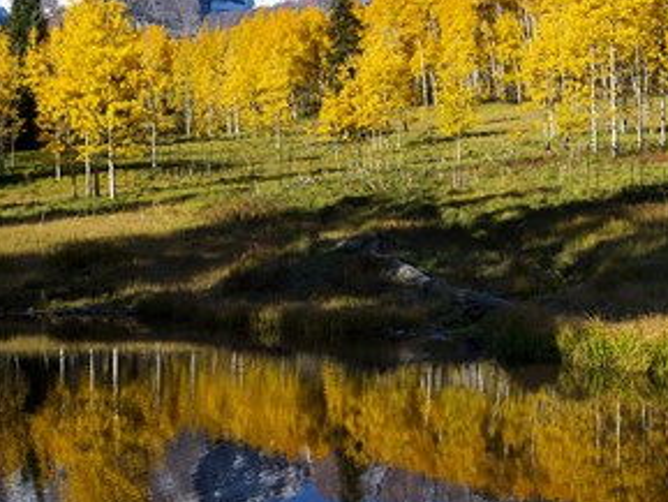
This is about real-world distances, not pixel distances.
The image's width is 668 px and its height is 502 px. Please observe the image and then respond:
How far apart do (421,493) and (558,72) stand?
156 feet

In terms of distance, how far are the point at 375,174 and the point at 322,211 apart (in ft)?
37.5

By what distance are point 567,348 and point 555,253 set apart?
34.5ft

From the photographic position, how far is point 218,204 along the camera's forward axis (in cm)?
5066

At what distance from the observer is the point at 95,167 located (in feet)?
239

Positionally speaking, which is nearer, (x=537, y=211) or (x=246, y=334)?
(x=246, y=334)

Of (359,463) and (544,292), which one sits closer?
(359,463)

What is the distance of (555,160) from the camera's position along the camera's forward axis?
55.1 m

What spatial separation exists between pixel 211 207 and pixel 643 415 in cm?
3256

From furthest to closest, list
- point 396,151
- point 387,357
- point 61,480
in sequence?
point 396,151 → point 387,357 → point 61,480

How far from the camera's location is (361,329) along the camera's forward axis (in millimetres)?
31425

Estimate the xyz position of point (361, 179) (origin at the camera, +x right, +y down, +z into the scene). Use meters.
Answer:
(1.50, -3.86, 56.60)

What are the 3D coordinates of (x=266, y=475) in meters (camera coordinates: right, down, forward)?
(-1.05, 3.51, 16.63)

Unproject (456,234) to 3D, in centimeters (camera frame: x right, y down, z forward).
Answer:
(477, -64, 4089)

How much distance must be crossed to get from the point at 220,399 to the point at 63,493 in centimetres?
749

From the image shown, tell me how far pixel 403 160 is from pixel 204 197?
15.6m

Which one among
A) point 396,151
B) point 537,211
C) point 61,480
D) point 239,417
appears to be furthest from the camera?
point 396,151

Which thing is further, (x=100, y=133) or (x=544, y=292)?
(x=100, y=133)

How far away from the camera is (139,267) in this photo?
40339 millimetres

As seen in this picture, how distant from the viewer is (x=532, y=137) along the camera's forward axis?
6914cm

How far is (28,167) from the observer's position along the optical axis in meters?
78.3

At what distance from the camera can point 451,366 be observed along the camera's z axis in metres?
26.1

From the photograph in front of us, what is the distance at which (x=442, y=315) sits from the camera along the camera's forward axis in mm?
32095
